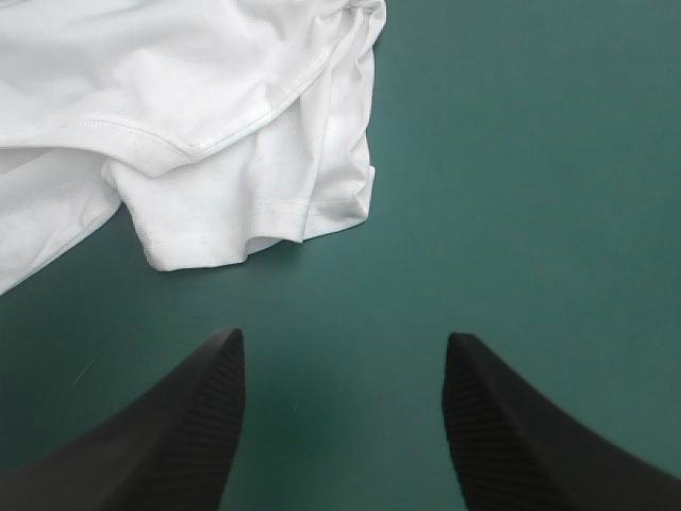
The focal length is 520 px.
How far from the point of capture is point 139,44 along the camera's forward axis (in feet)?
1.097

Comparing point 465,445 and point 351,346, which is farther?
point 351,346

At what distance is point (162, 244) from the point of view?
1.005ft

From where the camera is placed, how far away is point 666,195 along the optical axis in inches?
14.10

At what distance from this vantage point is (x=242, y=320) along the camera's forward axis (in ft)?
1.004

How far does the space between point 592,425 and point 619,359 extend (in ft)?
0.145

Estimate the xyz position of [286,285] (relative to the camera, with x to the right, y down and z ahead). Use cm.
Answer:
(-3.1, 3.3, 31.4)

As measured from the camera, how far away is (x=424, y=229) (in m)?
0.333

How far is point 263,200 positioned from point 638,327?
0.245 metres

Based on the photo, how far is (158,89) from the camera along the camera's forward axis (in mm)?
328

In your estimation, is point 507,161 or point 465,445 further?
point 507,161

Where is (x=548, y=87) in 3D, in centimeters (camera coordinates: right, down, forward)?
(14.7, -10.0, 37.1)

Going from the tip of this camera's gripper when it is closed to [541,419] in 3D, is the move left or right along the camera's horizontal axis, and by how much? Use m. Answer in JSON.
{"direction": "right", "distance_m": 0.030}

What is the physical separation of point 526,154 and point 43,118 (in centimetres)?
30.0

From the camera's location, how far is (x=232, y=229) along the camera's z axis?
1.037 feet

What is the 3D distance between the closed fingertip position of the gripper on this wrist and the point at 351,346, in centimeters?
19.0

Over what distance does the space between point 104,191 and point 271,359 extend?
0.137 m

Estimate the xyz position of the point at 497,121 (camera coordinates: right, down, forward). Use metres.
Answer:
(0.108, -0.074, 0.359)

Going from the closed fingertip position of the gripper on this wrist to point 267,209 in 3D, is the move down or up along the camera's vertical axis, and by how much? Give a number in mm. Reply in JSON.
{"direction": "up", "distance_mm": 45}

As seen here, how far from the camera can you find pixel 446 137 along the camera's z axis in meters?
0.352

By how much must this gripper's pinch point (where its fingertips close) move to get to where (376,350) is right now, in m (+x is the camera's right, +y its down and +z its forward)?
(0.020, 0.038, 0.187)

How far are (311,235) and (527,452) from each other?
0.254 meters

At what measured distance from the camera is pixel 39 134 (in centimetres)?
29.5

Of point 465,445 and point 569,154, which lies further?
point 569,154

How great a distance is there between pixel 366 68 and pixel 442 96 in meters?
0.055
